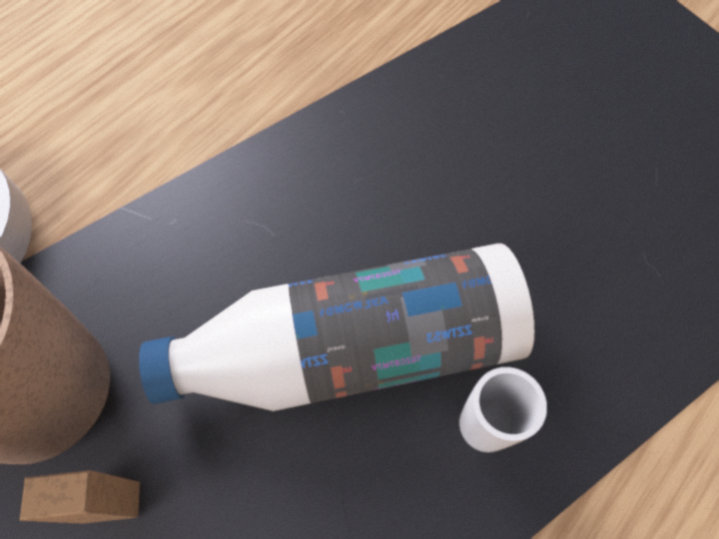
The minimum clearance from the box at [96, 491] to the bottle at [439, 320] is 3.4 centimetres.
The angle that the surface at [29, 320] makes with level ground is 89°.
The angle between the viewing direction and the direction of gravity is 25°.
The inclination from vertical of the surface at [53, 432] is 4°.
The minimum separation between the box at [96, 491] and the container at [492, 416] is 15.8 centimetres.
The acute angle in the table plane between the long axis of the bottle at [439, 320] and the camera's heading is 79°.
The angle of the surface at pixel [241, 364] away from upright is 54°.
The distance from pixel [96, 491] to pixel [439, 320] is 15.9 centimetres.
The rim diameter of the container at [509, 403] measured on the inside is 2.6 centimetres.
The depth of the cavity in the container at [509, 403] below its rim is 4.6 centimetres.
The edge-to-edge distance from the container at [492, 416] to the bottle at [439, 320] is 0.8 centimetres.
